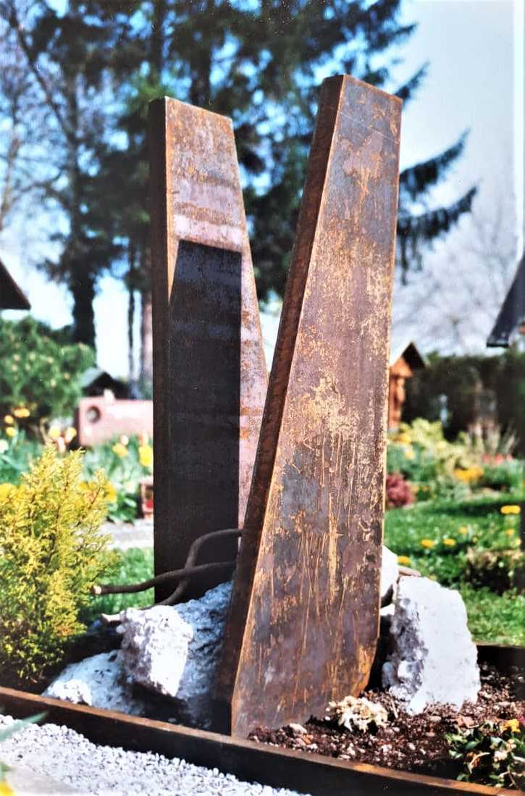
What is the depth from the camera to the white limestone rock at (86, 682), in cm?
318.0
